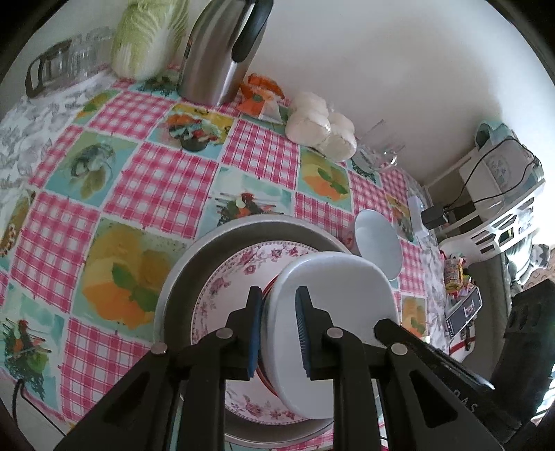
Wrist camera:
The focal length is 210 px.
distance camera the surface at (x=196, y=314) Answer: 15.0cm
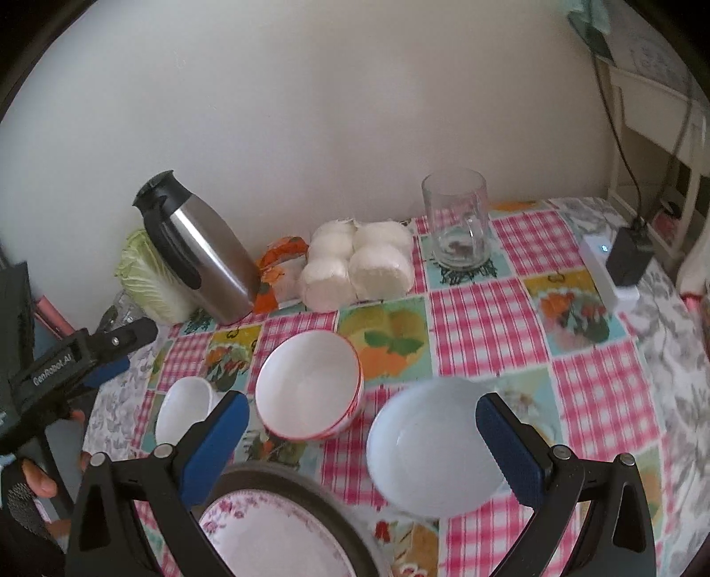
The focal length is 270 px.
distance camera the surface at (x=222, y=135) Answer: 35.8cm
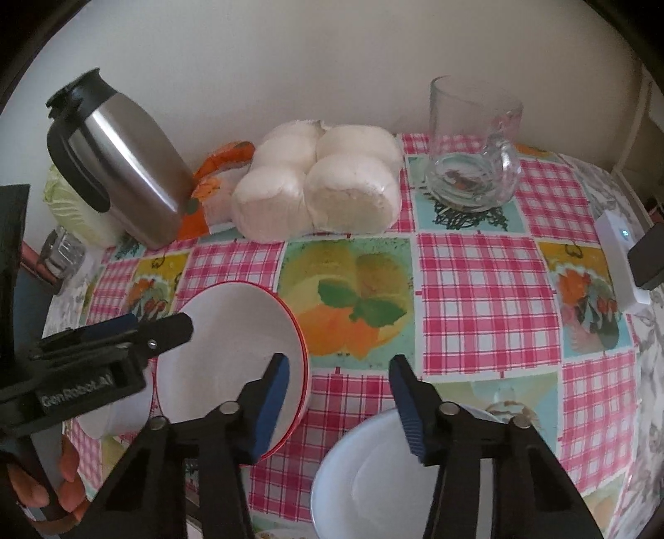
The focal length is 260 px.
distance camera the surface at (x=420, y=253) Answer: 20.5cm
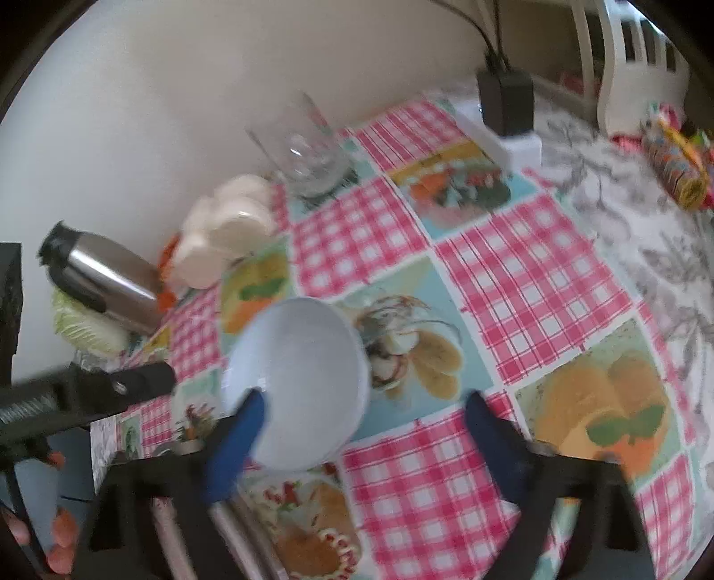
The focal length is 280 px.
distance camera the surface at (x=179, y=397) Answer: 28.5cm
